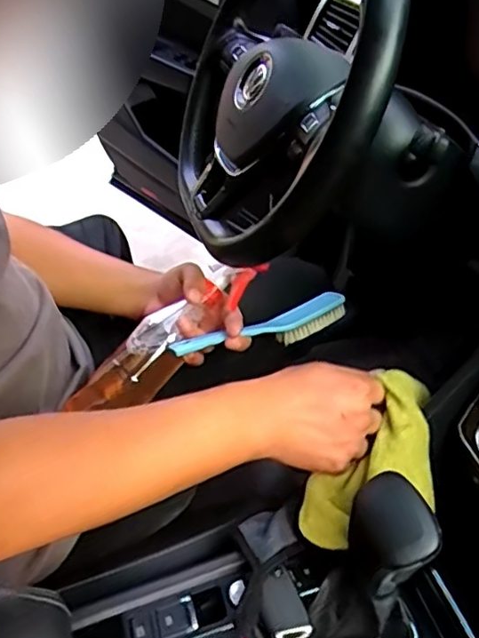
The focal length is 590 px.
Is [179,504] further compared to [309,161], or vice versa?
[179,504]

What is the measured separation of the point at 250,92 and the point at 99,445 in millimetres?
369

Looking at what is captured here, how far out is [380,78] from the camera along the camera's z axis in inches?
17.08

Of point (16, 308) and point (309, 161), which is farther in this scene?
point (16, 308)

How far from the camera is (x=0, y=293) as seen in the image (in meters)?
0.569

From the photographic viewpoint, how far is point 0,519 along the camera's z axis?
395mm

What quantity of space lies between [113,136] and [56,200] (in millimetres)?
609

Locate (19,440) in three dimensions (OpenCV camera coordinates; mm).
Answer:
(-143, 78, 400)

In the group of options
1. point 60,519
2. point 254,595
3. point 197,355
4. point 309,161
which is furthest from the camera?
point 197,355

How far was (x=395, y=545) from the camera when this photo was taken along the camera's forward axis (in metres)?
0.442

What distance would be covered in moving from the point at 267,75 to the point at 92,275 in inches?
12.94

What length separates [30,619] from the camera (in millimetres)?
451

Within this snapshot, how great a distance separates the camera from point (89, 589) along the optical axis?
60.3 centimetres

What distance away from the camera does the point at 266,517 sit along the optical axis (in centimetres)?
57.9

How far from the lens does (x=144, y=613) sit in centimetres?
54.1

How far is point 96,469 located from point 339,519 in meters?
0.230

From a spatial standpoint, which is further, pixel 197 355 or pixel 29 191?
pixel 29 191

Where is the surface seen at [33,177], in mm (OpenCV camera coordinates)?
(-687, -474, 1984)

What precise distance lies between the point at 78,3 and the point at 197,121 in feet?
0.722

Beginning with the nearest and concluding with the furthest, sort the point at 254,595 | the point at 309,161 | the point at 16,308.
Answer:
the point at 309,161, the point at 254,595, the point at 16,308

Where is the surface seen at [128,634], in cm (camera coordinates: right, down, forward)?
(-9.4, 26.7, 53.5)

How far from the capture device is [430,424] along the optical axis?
0.530 m

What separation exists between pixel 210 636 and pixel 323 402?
0.214 m
